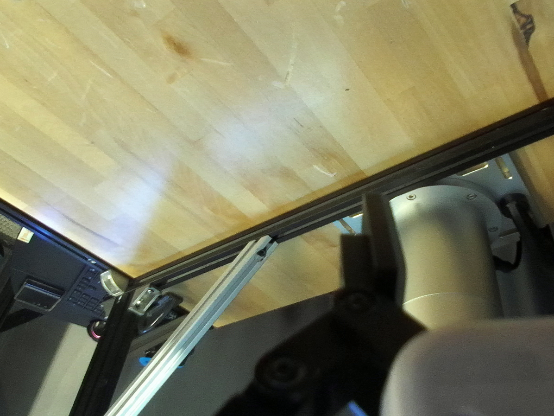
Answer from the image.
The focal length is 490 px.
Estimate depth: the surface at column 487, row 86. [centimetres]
around 36.5cm
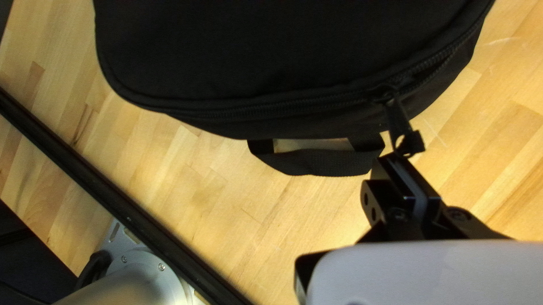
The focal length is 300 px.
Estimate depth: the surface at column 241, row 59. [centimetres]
around 16.6cm
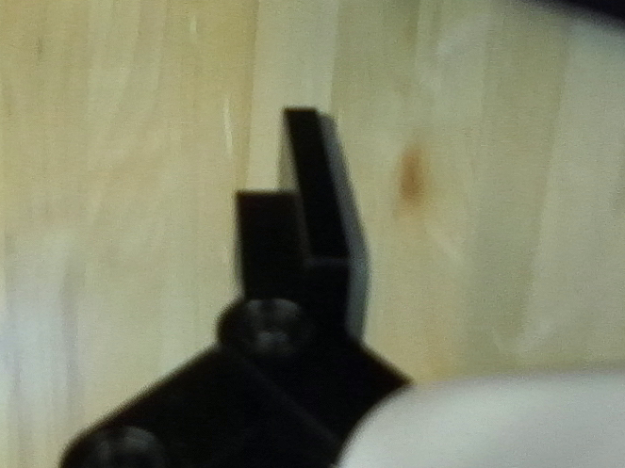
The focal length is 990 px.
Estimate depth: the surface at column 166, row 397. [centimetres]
around 11.4cm
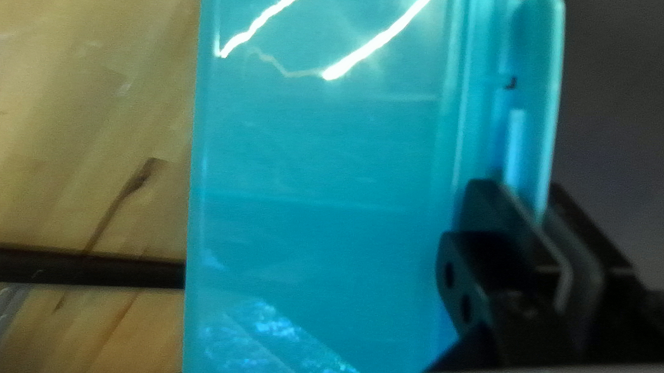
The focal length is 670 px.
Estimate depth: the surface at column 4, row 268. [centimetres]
around 43.1cm
